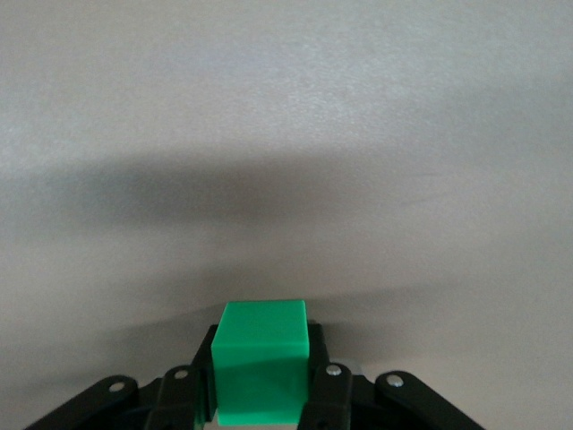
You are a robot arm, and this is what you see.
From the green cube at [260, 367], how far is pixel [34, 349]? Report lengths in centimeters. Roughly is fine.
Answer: Approximately 11 centimeters.
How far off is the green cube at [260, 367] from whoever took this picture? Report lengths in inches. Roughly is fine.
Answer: Approximately 5 inches.
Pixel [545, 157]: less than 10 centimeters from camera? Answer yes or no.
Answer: No.
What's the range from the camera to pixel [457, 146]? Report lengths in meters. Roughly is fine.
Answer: Approximately 0.13 meters.
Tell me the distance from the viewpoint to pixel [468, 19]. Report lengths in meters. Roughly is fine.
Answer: Approximately 0.12 meters.
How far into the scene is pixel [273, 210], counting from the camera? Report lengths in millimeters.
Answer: Approximately 140 millimeters.
